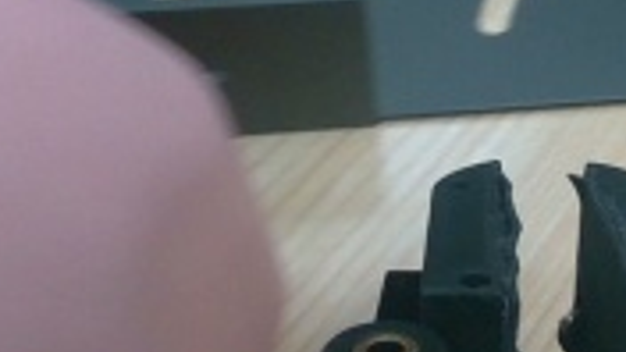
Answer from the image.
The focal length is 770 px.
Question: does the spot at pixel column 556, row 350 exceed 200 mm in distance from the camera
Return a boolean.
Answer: False

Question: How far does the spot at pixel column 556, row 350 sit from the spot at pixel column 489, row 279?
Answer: Approximately 74 mm.

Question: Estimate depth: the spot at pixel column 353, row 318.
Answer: Approximately 153 mm.

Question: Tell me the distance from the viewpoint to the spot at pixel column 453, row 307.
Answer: Approximately 76 mm.

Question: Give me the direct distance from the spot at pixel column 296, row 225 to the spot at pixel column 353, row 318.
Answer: Approximately 24 mm.

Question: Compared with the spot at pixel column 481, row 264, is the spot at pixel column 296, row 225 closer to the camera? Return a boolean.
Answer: False

